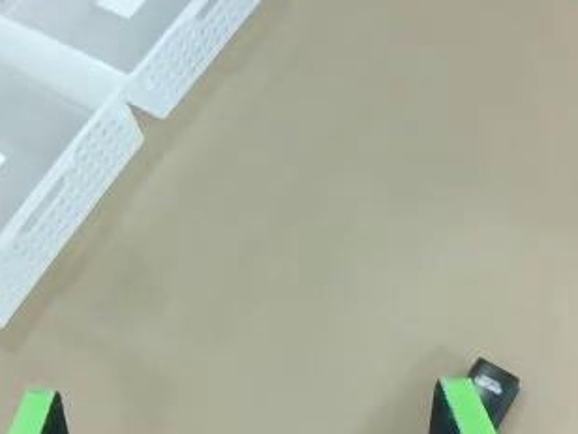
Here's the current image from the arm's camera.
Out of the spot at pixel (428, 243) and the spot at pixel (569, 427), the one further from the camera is the spot at pixel (428, 243).
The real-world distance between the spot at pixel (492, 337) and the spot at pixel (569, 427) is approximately 7.7 cm.
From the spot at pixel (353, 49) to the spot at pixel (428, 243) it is 17.7 cm.
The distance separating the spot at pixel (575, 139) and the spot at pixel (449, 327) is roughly 16.7 cm.
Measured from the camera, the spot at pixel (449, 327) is 42.9 cm away.
